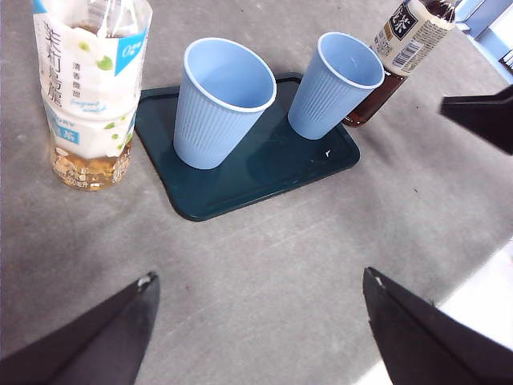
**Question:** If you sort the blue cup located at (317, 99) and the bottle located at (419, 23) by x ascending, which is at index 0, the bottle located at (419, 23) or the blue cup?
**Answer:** the blue cup

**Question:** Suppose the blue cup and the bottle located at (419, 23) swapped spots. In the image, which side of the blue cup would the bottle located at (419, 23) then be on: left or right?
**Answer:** left

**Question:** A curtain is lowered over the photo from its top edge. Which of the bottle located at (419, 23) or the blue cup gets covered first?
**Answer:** the bottle

